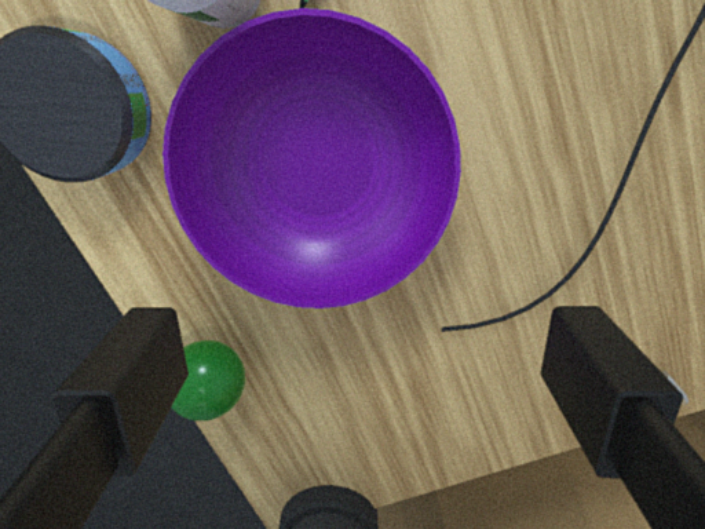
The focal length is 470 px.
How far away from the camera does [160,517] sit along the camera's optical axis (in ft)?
4.896

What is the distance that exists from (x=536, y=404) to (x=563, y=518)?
0.921 ft

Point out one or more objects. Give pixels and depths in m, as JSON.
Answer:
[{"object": "ball", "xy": [209, 380], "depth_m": 0.311}, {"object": "bowl", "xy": [311, 159], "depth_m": 0.302}, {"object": "can", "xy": [70, 104], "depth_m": 0.260}]

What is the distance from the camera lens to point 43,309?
3.988ft

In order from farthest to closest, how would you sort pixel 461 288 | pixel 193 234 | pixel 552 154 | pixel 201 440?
pixel 201 440 → pixel 461 288 → pixel 552 154 → pixel 193 234

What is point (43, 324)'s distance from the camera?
4.043 ft

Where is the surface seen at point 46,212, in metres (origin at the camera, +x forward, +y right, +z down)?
(1.119, -0.737, -0.124)

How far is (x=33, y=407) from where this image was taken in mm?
1332

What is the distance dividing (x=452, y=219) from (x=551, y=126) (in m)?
0.085

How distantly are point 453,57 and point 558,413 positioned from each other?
0.946 ft

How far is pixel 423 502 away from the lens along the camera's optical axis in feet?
2.146

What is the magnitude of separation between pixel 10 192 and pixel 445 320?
1.176 meters

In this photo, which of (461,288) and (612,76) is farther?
(461,288)

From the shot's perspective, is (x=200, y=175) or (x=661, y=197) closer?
(x=200, y=175)

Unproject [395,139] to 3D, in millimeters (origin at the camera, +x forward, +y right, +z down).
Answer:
(291, 27, -78)

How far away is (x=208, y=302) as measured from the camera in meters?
0.345

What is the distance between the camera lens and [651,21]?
0.275 metres

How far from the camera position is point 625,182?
1.008ft
